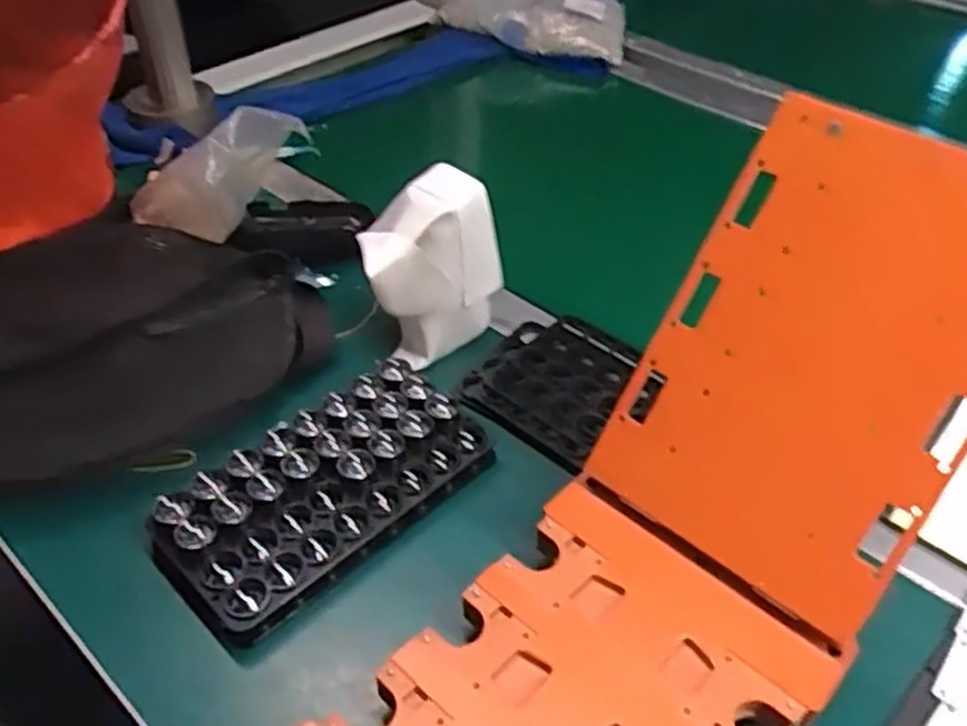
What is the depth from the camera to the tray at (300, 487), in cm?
49.6
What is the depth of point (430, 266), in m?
0.549
